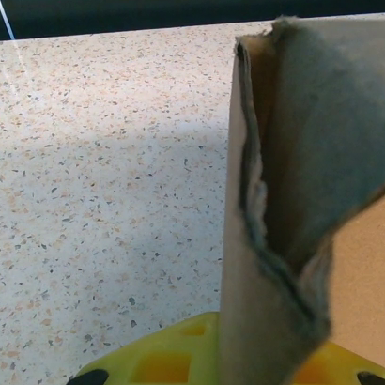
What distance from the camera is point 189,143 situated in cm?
26.7

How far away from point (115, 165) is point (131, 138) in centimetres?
2.7

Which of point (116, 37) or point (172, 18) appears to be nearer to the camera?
point (116, 37)

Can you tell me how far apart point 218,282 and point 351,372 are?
0.143 meters

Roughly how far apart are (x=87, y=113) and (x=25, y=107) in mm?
47

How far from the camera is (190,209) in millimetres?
231

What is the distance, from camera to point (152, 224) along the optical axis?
0.224 meters

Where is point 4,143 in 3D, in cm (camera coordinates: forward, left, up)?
(26.2, 12.8, 3.4)

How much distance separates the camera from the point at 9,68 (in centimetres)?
31.4

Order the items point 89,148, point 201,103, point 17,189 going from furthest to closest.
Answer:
1. point 201,103
2. point 89,148
3. point 17,189

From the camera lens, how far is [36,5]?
343 mm

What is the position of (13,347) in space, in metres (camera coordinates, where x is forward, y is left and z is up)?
(0.179, 0.084, -0.074)

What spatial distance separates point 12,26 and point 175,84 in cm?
16.8

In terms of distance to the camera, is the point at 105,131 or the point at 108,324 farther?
the point at 105,131

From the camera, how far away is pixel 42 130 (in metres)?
0.271

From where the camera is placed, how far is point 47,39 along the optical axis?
0.343m

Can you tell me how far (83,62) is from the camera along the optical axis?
32.4 cm

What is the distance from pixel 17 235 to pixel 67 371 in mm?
85

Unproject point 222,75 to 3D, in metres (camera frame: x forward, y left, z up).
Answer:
(0.320, -0.026, 0.102)

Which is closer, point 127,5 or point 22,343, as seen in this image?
point 22,343

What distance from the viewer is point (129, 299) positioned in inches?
7.67

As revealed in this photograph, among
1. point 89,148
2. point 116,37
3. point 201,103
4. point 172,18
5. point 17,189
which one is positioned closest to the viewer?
point 17,189

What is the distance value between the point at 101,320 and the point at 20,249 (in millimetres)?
65
